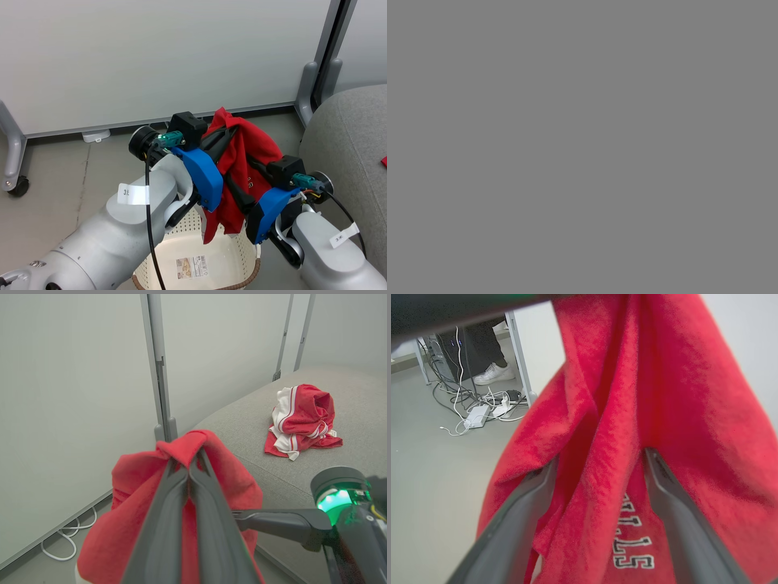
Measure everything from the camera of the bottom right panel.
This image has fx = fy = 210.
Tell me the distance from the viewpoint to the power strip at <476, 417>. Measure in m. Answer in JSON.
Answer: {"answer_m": 1.221}
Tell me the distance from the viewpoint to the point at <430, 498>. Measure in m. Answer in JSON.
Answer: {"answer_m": 0.801}
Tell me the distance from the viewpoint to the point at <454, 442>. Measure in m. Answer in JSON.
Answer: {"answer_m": 1.088}
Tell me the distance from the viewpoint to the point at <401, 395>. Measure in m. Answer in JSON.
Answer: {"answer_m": 1.667}
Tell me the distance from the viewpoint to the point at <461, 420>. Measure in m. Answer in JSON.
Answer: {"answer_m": 1.252}
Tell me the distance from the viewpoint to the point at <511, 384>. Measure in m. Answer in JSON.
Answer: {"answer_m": 1.723}
